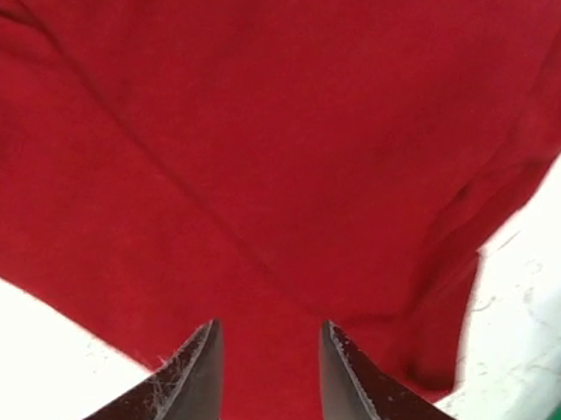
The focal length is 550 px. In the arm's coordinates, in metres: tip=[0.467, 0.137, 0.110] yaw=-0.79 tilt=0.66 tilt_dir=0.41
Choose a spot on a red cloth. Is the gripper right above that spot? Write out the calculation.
Red cloth: pixel (271, 127)
Spot straight below the gripper: (211, 257)
Gap right in the picture ≈ 0.027 m
Gap up in the picture ≈ 0.054 m
Picture right, in the arm's axes = (cos(yaw), sin(yaw)) = (cos(-0.79), sin(-0.79)) = (0.704, -0.710)
Picture up, in the arm's axes = (-sin(yaw), cos(yaw)) = (0.710, 0.704)
Move = gap right * picture right + gap up * picture up = 0.027 * (0.704, -0.710) + 0.054 * (0.710, 0.704) = (0.057, 0.019) m
New position = tip + move = (0.467, 0.137) + (0.057, 0.019) = (0.524, 0.156) m
Distance to move = sqrt(0.057^2 + 0.019^2) = 0.060 m
Lined up (within 0.02 m)? 0.060 >= 0.02, so no
